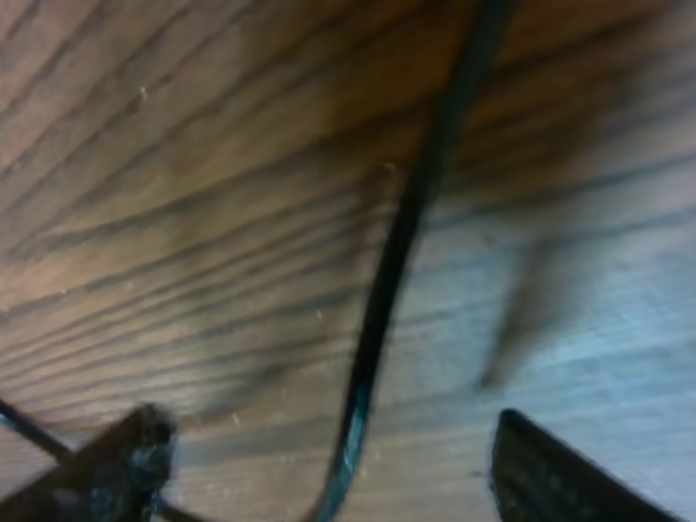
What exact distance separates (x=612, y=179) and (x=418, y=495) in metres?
0.098

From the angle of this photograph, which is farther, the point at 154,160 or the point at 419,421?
the point at 419,421

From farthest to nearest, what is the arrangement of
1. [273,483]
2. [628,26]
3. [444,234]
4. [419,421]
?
[273,483] > [419,421] > [444,234] > [628,26]

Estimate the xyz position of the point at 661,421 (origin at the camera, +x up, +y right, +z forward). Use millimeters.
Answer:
(-34, 67, 101)

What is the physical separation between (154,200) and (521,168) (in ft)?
0.236

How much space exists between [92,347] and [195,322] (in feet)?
0.119

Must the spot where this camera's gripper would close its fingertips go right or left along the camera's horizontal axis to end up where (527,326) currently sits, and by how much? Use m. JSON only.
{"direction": "right", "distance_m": 0.038}

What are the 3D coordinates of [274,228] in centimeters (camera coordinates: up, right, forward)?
(0.7, -1.5, 9.5)

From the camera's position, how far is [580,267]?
8.6 centimetres

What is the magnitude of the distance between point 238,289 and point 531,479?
6.8 centimetres

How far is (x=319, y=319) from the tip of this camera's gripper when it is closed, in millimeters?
24

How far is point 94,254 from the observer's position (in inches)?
4.28

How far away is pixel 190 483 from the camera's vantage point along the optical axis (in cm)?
15.3

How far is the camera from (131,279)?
11.1 centimetres

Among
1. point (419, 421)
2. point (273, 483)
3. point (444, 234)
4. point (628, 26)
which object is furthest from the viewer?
point (273, 483)

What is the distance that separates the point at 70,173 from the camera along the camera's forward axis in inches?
3.86

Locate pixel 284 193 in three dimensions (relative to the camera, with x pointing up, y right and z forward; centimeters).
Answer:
(1.3, -1.2, 9.1)

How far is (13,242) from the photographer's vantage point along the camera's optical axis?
11.2 cm

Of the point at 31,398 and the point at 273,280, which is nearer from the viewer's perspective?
the point at 273,280

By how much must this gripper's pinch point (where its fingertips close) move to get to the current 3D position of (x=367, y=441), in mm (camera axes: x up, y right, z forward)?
(-13, 7, 29)

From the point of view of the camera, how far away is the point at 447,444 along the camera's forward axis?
0.387 feet

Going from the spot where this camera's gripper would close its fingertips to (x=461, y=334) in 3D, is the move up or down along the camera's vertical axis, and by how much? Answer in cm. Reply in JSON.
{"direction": "up", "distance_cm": 1.9}

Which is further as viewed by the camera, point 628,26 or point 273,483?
point 273,483

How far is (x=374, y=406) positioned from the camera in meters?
0.116

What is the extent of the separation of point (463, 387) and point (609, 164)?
0.185 feet

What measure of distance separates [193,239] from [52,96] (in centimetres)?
3.8

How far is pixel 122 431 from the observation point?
7.7cm
